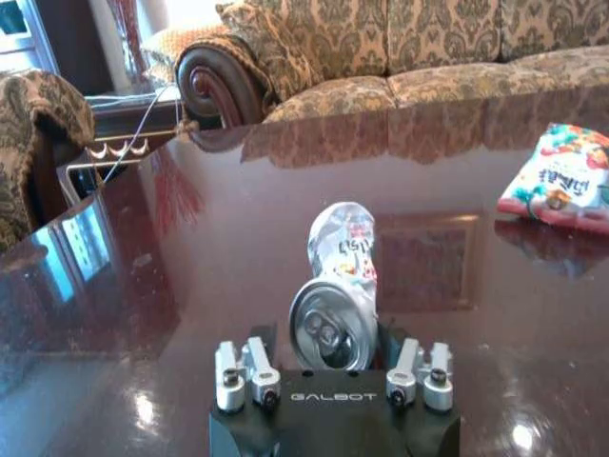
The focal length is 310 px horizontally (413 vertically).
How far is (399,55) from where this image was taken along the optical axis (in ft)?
5.202

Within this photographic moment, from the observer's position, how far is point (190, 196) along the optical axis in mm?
499

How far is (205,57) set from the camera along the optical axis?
1.202 metres

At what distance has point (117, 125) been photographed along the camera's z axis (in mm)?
1435

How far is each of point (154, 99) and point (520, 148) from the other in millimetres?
1424

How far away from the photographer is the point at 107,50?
2172 millimetres

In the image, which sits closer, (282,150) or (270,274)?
(270,274)

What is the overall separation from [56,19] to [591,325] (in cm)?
257.1

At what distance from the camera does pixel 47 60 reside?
1.824 meters

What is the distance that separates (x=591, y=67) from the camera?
1071 millimetres

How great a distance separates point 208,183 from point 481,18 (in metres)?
1.574

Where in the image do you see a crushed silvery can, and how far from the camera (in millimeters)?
[335, 300], 184 millimeters

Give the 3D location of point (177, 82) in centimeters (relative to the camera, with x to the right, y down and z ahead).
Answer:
(-53.8, -46.4, 126.5)

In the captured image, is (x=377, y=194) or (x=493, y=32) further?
(x=493, y=32)

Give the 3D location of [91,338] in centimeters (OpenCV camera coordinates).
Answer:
(-19.3, 7.1, 27.3)

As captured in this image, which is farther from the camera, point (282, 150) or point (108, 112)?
point (108, 112)

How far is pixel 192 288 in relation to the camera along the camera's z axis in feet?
1.022

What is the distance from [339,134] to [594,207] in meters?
0.443
